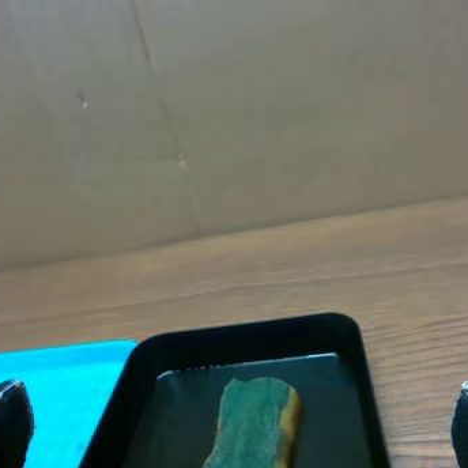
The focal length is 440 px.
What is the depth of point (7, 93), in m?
0.584
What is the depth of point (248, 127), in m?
0.579
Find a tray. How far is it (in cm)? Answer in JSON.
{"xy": [151, 444], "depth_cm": 32.3}
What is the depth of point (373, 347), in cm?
36.8
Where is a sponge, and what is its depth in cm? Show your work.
Position in the image: (260, 403)
Edge pixels: (217, 431), (292, 444)
Size in the image = sqrt((292 - 217)**2 + (444 - 431)**2) = 76 px
True size ~ 4.9 cm
Depth = focal length * true size / size in the image = 440 * 4.9 / 76 = 28.4 cm
